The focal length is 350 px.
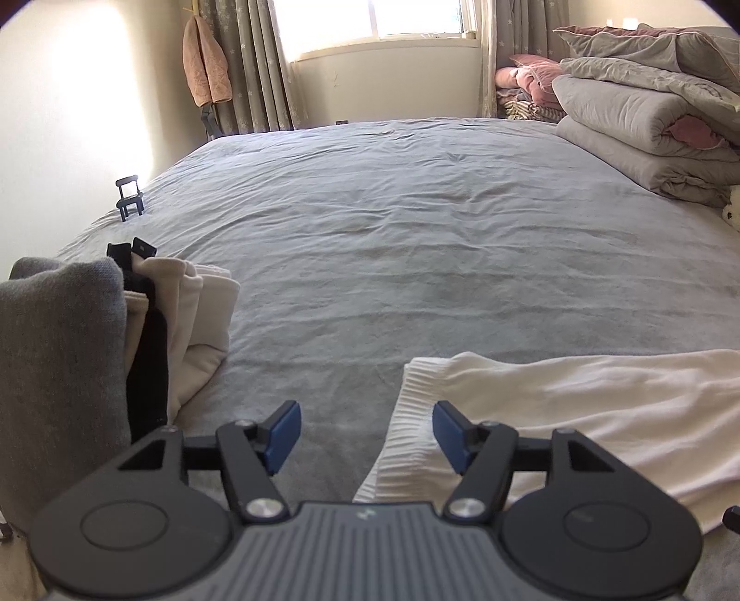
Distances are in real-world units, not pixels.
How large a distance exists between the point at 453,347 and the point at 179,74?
8.581ft

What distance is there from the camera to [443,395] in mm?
197

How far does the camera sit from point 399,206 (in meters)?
0.493

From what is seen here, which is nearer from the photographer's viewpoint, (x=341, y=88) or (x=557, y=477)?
(x=557, y=477)

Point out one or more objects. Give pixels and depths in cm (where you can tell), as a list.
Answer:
- small dark stand (129, 197): 72.8 cm
- rolled grey quilts (647, 134)
- bed (416, 222): 44.3 cm

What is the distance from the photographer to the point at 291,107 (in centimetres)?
199.0

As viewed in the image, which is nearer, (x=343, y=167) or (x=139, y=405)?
(x=139, y=405)

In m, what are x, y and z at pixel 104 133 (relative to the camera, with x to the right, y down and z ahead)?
(-1.429, -1.053, 1.267)

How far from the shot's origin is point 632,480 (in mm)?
55

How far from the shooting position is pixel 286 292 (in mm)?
351

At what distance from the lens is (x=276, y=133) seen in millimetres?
1349

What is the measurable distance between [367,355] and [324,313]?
2.79 inches

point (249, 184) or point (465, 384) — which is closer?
point (465, 384)

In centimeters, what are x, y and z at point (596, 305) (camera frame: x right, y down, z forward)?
(22.7, -2.0, 28.4)

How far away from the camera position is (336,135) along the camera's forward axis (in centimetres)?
107.5

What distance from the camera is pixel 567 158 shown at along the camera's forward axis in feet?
2.297

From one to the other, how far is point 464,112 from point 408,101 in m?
0.390

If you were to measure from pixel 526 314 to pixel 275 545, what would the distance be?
0.290 meters
